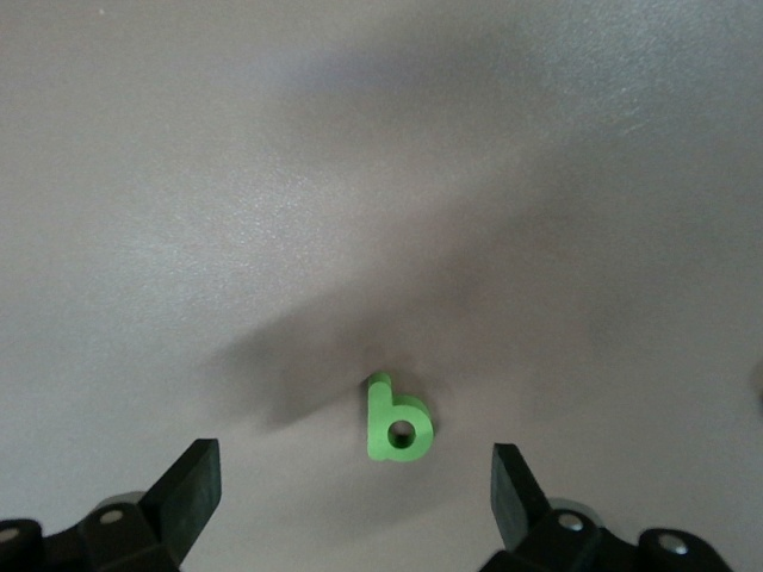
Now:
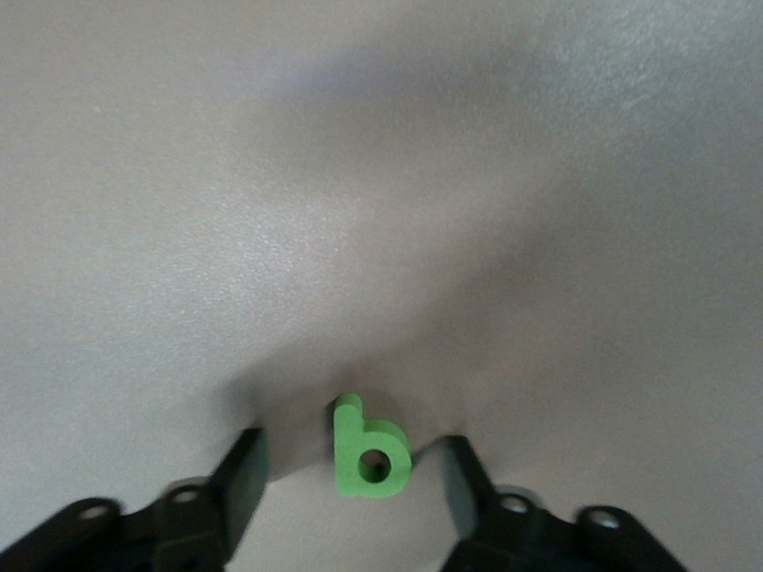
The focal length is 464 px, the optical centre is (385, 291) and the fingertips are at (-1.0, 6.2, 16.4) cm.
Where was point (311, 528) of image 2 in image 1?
[342, 484]
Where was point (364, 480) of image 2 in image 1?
[392, 446]
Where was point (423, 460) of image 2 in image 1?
[444, 427]
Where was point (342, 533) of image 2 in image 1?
[371, 491]
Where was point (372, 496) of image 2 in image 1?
[399, 459]
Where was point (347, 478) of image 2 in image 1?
[377, 445]
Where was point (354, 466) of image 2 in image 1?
[384, 434]
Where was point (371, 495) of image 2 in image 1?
[398, 458]
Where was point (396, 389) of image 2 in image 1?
[417, 361]
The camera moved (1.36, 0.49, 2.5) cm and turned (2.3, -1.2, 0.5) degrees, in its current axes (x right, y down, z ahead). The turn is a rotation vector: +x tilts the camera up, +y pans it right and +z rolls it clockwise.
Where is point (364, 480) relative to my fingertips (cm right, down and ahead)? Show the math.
Same point in image 1: (392, 446)
Lens distortion: small
With the camera's turn undone = (392, 446) rotated by (-2.3, 1.2, -0.5) degrees = (403, 467)
Disparity in x = 403 - 364 = 39 px
Pixels from centre = 403 - 385 = 18 px
Depth = (focal length · move right - pixels from centre · move ahead) / disparity = (464 · 1.36 - 18 · 2.5) / 39 = (631.04 - 45) / 39 = 586.04 / 39 = 15.0 cm
Right of the camera = (x - centre x) · depth / focal length = (364 - 385) · 15.0 / 464 = -0.7 cm
Down from the camera = (y - centre y) · depth / focal length = (480 - 291) · 15.0 / 464 = 6.1 cm
From the fingertips = (right, down, depth) - fingertips = (-0.7, 6.1, 15.0) - (-1.0, 6.2, 16.4) = (0.3, -0.1, -1.4) cm
Between the fingers? yes
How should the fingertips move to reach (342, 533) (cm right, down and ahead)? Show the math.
Same point in image 1: (371, 491)
Lens distortion: small
With the camera's turn undone = (371, 491) rotated by (-2.3, 1.2, -0.5) degrees = (382, 513)
Disparity in x = 382 - 342 = 40 px
Pixels from centre = 382 - 385 = -3 px
Depth = (focal length · move right - pixels from centre · move ahead) / disparity = (464 · 1.36 - (-3) · 2.5) / 40 = (631.04 - (-7.5)) / 40 = 638.54 / 40 = 16.0 cm
Right of the camera = (x - centre x) · depth / focal length = (342 - 385) · 16.0 / 464 = -1.5 cm
Down from the camera = (y - centre y) · depth / focal length = (533 - 291) · 16.0 / 464 = 8.3 cm
From the fingertips = (right, down, depth) - fingertips = (-1.5, 8.3, 16.0) - (-1.0, 6.2, 16.4) = (-0.5, 2.1, -0.4) cm
Between the fingers? no
